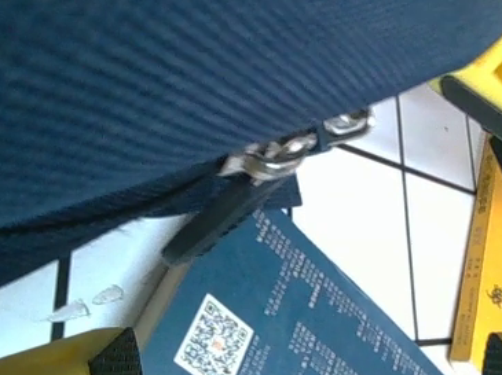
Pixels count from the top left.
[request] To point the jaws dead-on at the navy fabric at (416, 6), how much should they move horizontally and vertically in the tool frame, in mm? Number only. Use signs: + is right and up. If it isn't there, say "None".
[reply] [+14, +58]
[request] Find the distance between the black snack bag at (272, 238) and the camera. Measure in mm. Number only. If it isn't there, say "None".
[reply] None
